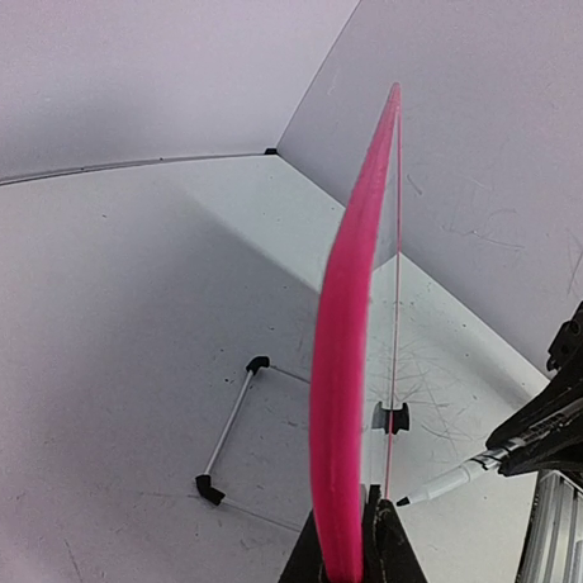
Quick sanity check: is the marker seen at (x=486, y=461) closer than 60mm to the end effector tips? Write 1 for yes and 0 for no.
0
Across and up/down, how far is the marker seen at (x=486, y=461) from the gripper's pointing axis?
right by 60mm, down by 63mm
